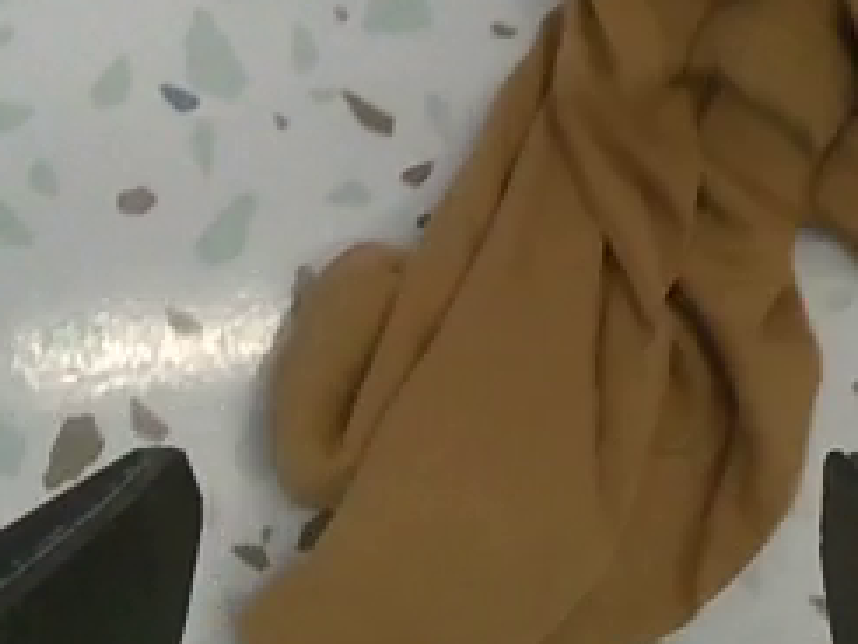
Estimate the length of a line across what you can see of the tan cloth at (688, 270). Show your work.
Real span ~ 12.5 cm
Endpoints: (487, 115), (817, 369)
Apparent span = sqrt((817 - 487)**2 + (369 - 115)**2) = 416 px
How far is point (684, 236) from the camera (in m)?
0.404
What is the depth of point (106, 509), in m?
0.120
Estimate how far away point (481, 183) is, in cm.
38.9
